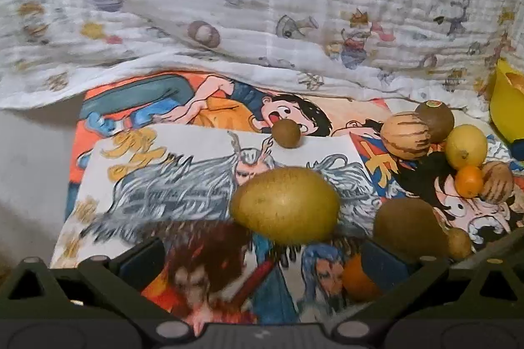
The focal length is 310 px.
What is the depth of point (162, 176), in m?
0.24
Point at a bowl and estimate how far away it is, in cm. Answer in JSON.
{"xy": [518, 113], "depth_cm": 34.0}
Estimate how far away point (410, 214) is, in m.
0.19
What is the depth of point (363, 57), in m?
0.36
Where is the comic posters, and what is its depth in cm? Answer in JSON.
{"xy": [185, 176], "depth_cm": 24.4}
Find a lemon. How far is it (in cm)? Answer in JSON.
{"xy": [466, 146], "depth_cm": 28.1}
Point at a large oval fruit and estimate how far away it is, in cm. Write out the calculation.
Position in the image: (285, 211)
Endpoints: (231, 203), (340, 209)
Apparent span = √((340 - 231)² + (209 - 203)²) = 109 px
True span ≈ 7.4 cm
Distance = focal length · true span / apparent span = 310 · 7.4 / 109 = 21.0 cm
